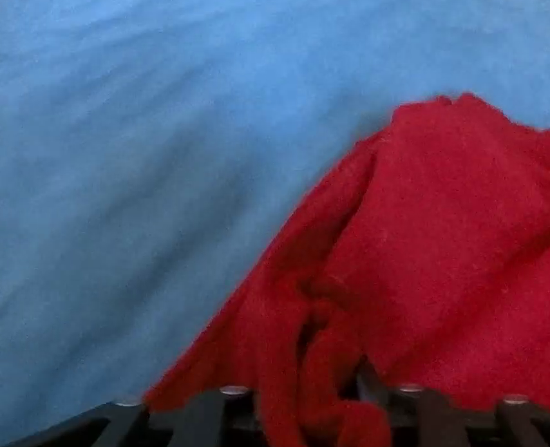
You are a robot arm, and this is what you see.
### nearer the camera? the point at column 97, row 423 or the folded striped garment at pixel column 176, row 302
I can't see the folded striped garment here.

### Depth of the point at column 392, row 344 from the viewer? Measure in metres. A rough figure will do.
around 0.16 meters

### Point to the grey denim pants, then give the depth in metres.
I'd need a view that shows the grey denim pants, and this one doesn't.

### If I drew a straight line from the point at column 178, row 137 to the red garment at pixel column 532, row 270, how long would it be? Measure in metres. A rough figure will do.
around 0.22 meters

